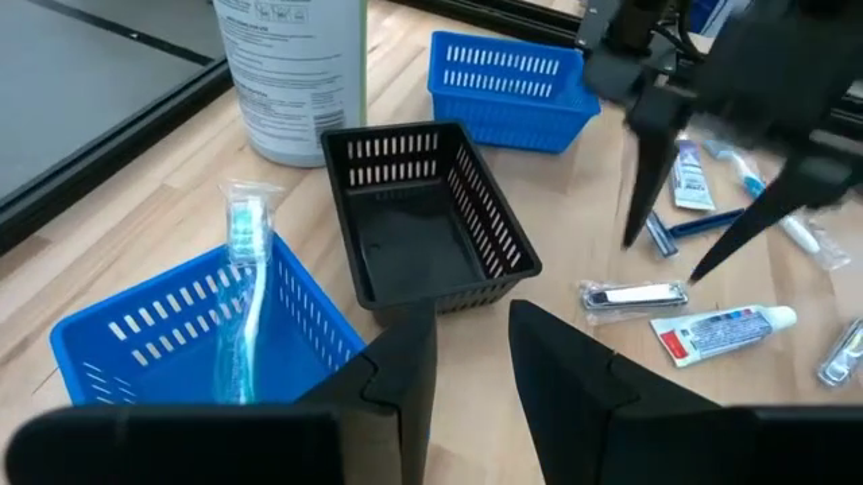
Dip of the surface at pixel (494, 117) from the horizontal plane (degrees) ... 82 degrees
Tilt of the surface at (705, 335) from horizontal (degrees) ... 9 degrees
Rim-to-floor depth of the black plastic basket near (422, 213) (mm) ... 49 millimeters
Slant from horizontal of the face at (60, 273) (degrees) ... 0 degrees
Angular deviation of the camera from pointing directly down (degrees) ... 40 degrees
